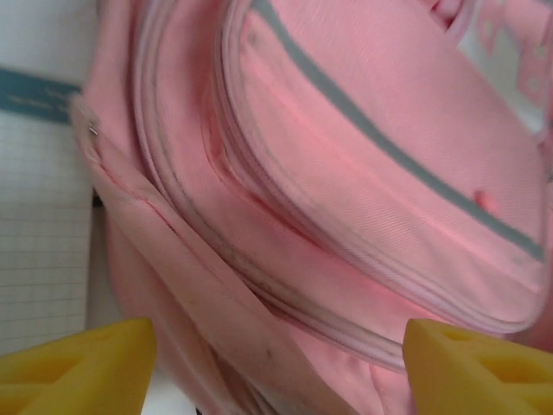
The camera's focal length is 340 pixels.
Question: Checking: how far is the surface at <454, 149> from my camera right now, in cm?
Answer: 18.2

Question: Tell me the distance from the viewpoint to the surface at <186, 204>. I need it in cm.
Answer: 10.7

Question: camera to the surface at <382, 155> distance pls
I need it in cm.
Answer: 14.7

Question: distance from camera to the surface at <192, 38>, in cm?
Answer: 11.7

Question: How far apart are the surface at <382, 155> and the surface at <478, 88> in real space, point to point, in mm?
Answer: 106

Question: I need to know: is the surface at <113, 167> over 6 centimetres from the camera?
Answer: yes

